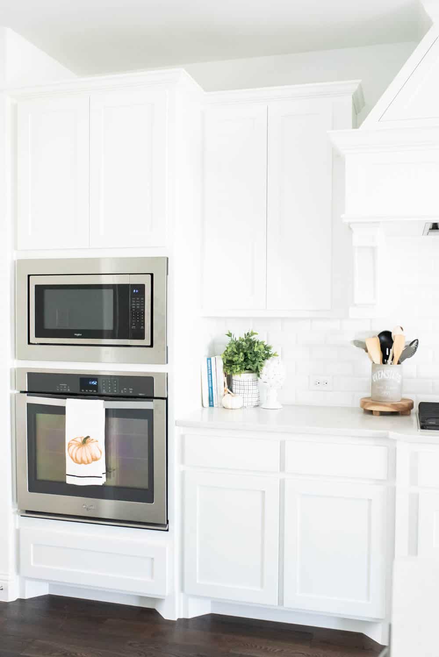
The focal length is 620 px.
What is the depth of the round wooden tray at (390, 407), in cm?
289.3
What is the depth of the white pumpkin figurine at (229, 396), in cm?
305.1
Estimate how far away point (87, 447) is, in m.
2.85
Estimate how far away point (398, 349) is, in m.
2.96
